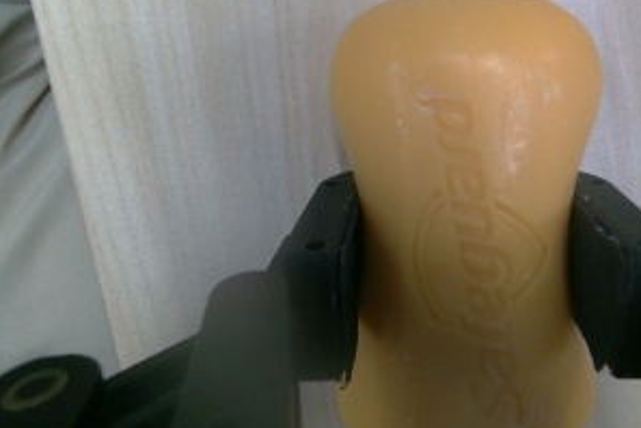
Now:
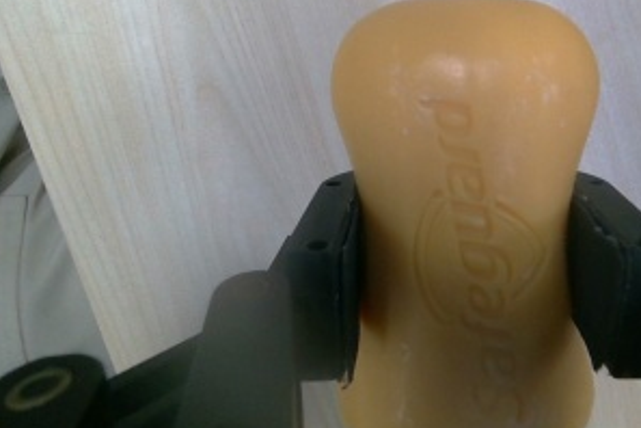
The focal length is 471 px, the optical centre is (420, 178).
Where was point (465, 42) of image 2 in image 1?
moved
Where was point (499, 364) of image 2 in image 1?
moved
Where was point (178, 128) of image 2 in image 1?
[279, 7]
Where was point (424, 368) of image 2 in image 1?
moved
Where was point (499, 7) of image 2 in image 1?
moved
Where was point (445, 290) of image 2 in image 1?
moved
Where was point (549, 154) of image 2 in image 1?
moved
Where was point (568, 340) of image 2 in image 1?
on the gripper
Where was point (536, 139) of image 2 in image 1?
moved
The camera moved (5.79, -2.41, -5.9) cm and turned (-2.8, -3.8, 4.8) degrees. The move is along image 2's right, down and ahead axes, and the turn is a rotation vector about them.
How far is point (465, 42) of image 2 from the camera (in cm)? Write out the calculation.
Match in image 1: it moved, so can't triangulate
Depth by eye ≈ 6.7 cm
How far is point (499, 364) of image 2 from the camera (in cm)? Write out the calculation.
Match in image 1: it moved, so can't triangulate
Depth by eye ≈ 7.6 cm
